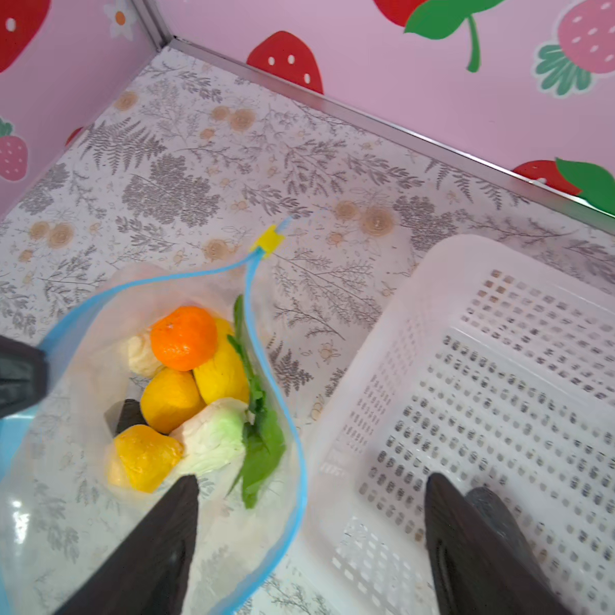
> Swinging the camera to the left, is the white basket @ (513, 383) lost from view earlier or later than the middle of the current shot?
earlier
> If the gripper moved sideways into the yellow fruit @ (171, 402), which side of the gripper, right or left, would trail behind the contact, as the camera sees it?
right
